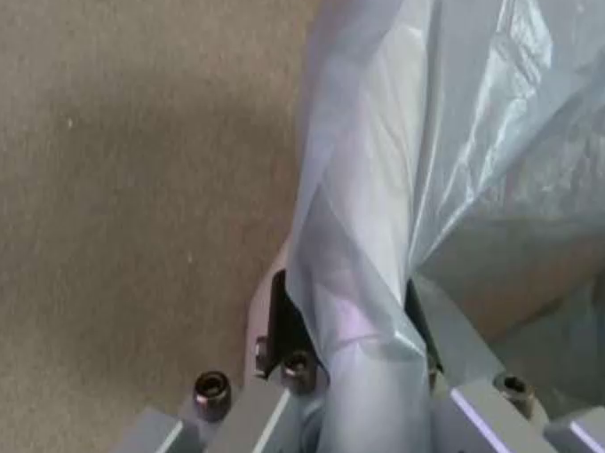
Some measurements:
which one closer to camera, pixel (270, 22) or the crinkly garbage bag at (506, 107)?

the crinkly garbage bag at (506, 107)

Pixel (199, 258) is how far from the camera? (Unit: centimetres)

31.5 centimetres

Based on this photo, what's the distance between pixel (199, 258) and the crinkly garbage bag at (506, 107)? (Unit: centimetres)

23.5 centimetres

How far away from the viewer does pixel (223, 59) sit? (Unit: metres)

0.359 metres

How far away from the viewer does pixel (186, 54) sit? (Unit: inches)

13.6 inches

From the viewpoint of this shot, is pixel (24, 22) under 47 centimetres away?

yes

